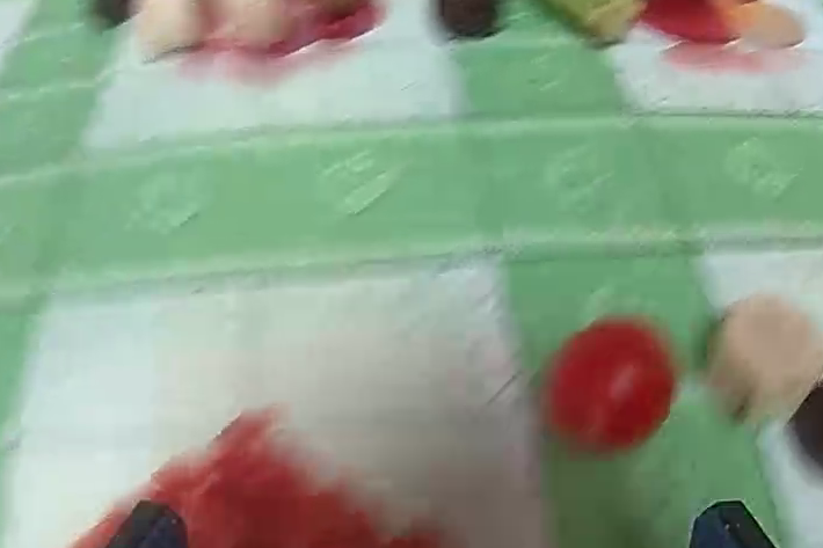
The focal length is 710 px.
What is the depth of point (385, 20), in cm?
26.2
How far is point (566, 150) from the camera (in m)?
0.220
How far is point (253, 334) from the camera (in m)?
0.181
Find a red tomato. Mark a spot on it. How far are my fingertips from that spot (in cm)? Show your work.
Where the fingertips would meet: pixel (435, 499), depth ≈ 13.1 cm
Red tomato: pixel (611, 381), depth ≈ 14.5 cm
Ahead = object depth - fingertip depth = 14.5 - 13.1 = 1.4 cm
Right of the fingertips ≈ 3.7 cm
Down from the fingertips ≈ -2.1 cm
Total distance = sqrt(ahead^2 + right^2 + down^2) = sqrt(1.4^2 + 3.7^2 + (-2.1)^2) = 4.5 cm
